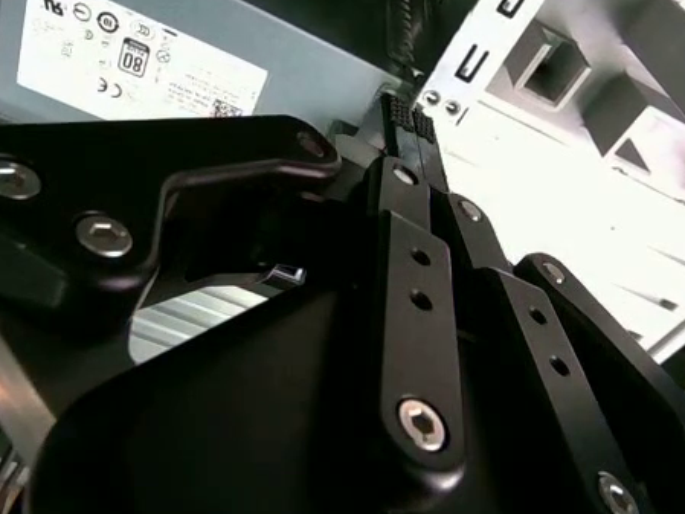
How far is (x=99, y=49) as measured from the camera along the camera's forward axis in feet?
0.65

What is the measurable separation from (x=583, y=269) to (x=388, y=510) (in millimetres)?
424

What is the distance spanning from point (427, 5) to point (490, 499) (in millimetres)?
251

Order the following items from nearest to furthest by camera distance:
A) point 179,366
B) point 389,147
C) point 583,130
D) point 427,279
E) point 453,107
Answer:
point 179,366 → point 427,279 → point 389,147 → point 453,107 → point 583,130

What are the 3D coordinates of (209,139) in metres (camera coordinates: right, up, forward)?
(-0.023, 0.020, 0.104)

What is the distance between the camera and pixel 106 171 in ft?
0.28

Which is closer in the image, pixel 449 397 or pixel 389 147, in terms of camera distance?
pixel 449 397

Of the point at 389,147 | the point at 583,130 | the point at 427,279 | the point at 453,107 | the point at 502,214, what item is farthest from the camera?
the point at 502,214

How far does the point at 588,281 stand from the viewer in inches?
18.06

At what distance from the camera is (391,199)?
0.12m

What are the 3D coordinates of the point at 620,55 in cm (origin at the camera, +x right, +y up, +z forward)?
(16.0, 11.6, 34.0)

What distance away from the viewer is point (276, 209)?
0.11m

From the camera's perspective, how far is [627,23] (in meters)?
0.33

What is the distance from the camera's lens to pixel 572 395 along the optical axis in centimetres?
8.8

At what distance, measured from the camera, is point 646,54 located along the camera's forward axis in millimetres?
310

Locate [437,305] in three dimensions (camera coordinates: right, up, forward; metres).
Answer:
(0.014, -0.007, 0.091)

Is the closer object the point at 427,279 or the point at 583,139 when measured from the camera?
the point at 427,279

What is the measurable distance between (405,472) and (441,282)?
0.04m

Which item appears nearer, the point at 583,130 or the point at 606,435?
the point at 606,435

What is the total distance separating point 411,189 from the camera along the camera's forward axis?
128mm

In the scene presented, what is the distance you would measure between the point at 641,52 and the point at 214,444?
1.087 ft

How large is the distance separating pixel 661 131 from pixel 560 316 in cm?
30.4

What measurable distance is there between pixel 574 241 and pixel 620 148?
9.8 cm
